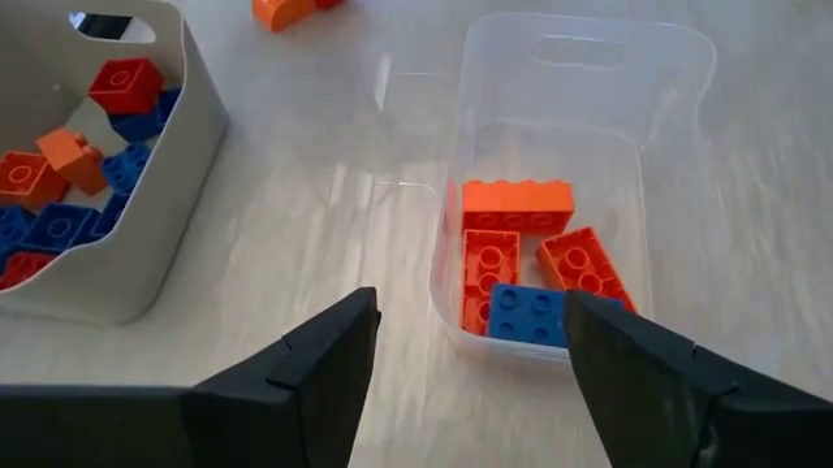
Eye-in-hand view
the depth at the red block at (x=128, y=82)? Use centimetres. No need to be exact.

Looks like 28 centimetres.

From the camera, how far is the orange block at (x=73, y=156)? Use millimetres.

I'd estimate 268 millimetres.

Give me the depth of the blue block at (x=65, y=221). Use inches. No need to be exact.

Roughly 10 inches.

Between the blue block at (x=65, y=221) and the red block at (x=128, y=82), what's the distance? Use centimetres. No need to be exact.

Roughly 10 centimetres.

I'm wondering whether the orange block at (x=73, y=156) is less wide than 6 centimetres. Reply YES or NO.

YES.

